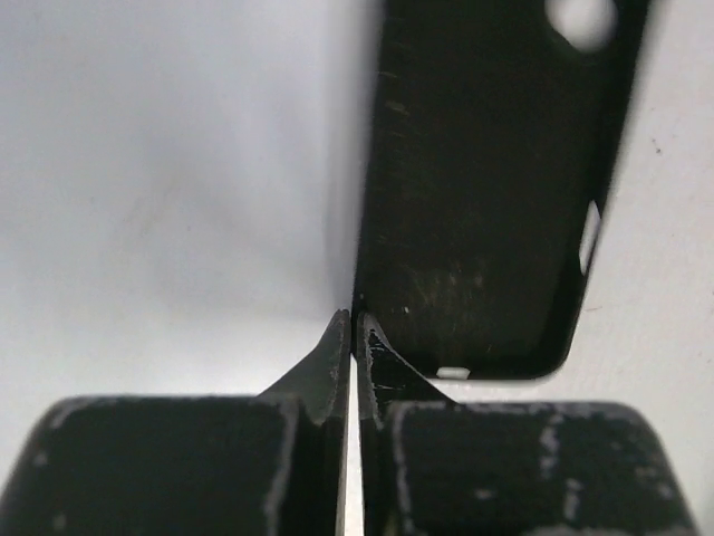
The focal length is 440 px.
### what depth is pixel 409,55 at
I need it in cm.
12.6

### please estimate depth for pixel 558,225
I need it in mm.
145

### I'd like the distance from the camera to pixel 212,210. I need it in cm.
13.8

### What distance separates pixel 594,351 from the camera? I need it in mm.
159

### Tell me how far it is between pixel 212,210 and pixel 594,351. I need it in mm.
143

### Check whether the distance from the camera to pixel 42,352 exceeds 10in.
No.

